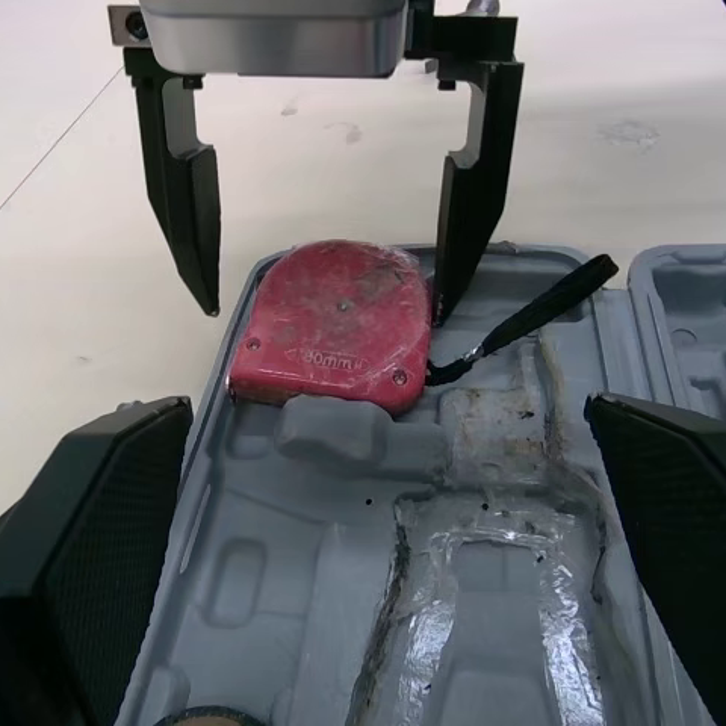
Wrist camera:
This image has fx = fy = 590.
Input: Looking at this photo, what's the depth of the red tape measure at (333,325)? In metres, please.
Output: About 0.188 metres.
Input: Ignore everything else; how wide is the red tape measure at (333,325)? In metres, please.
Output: About 0.058 metres.
